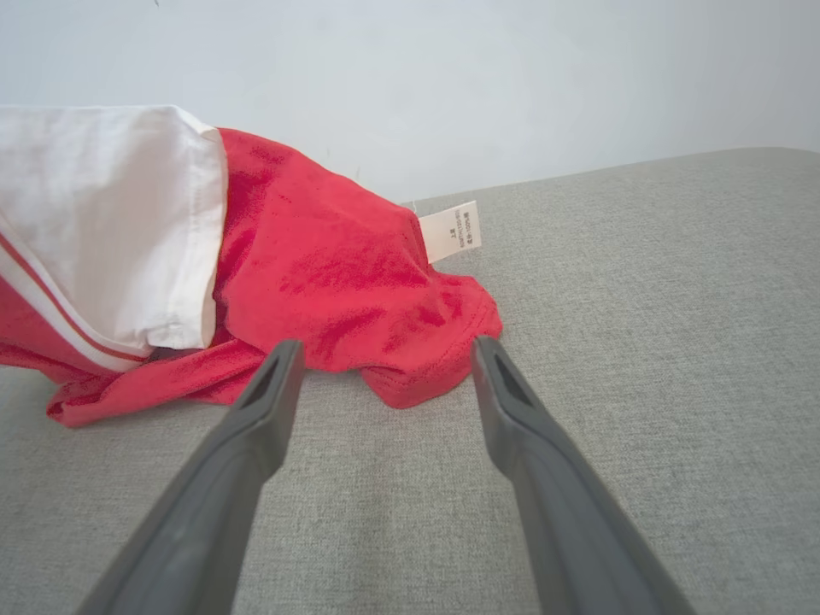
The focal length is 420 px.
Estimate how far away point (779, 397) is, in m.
0.17
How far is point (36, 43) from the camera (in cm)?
50.7
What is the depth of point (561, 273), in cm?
25.5
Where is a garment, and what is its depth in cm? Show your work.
Position in the image: (88, 237)
Endpoints: (177, 108), (178, 398)
Span in pixels = sqrt((178 - 177)^2 + (398 - 108)^2) = 290 px
Actual span: about 14.6 cm
Distance from the camera = focal length * actual span / span in pixels = 420 * 14.6 / 290 = 21.1 cm
